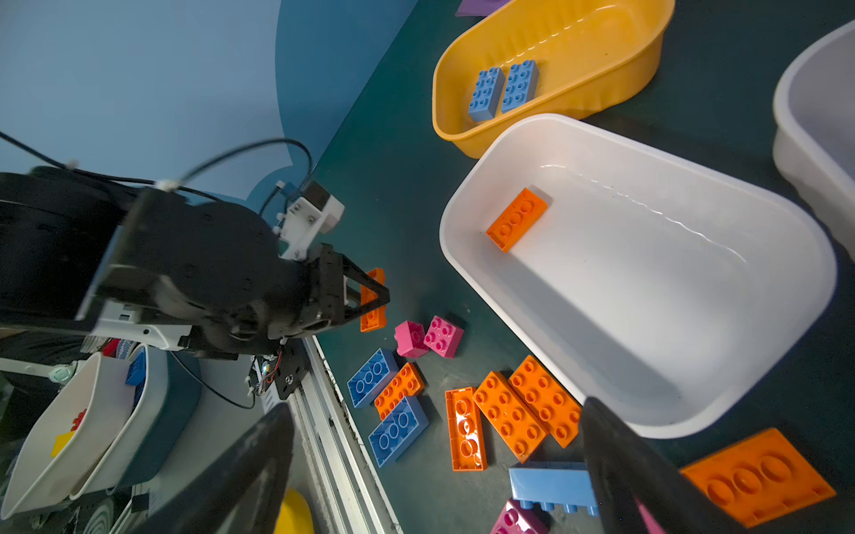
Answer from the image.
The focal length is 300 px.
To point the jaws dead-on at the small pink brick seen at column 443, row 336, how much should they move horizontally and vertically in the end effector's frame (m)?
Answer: 0.018 m to the right, then 0.141 m down
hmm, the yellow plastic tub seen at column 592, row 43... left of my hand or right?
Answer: right
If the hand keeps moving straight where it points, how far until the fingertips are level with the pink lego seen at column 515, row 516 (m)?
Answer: 0.057 m
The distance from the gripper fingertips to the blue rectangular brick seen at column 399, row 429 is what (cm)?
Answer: 25.9 cm
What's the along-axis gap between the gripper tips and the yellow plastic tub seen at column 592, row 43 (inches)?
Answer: 13.8 in
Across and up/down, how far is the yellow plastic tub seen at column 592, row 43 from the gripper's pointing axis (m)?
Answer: 0.195 m to the right, then 0.128 m up
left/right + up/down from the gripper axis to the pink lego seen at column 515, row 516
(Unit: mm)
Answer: 67 mm to the right, then 193 mm down
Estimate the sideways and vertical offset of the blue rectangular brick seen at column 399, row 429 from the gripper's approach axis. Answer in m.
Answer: 0.030 m to the left, then 0.216 m down
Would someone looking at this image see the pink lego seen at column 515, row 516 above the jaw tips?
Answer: no
